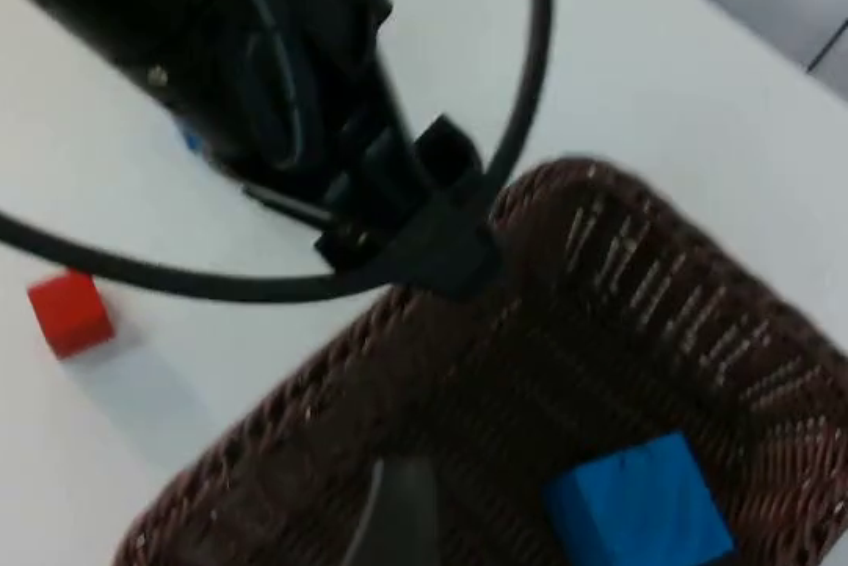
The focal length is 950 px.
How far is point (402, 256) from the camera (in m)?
0.285
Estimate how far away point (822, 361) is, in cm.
40.7
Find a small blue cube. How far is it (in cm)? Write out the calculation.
Location: (637, 519)
Endpoints: (565, 548), (706, 488)
Apparent size = √((706 - 565)² + (548 - 488)²) = 153 px
Physical size ≈ 6.4 cm
Depth = focal length · physical size / apparent size = 950 · 6.4 / 153 = 39.7 cm
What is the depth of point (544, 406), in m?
0.451
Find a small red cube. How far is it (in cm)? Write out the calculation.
Location: (69, 308)
Endpoints: (56, 276), (85, 349)
Apparent size = √((85 - 56)² + (349 - 276)²) = 79 px
Physical size ≈ 3.8 cm
Depth = focal length · physical size / apparent size = 950 · 3.8 / 79 = 45.7 cm
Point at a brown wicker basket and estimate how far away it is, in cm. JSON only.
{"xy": [623, 334], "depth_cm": 46.7}
